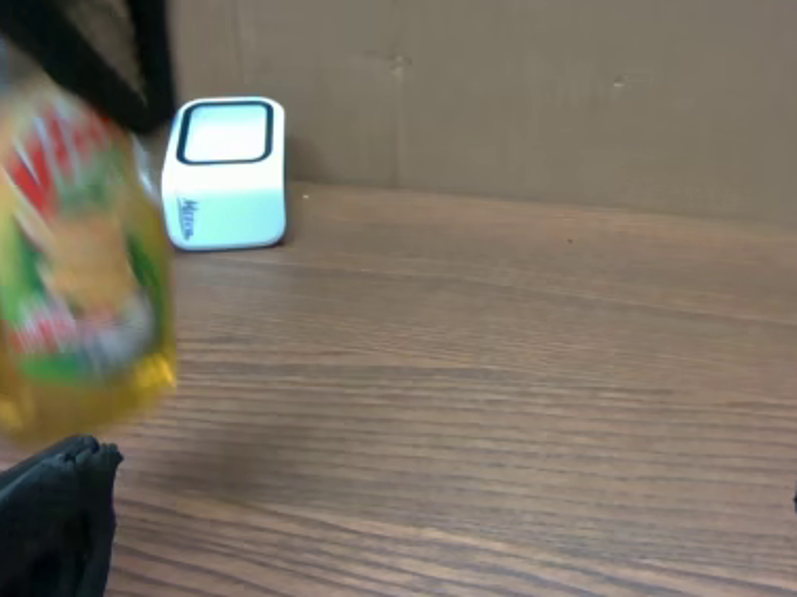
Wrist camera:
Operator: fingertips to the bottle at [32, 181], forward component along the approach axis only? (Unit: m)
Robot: Looks like 0.094 m.
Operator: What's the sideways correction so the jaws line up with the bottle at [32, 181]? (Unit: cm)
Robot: Roughly 11.7 cm to the left for the bottle at [32, 181].
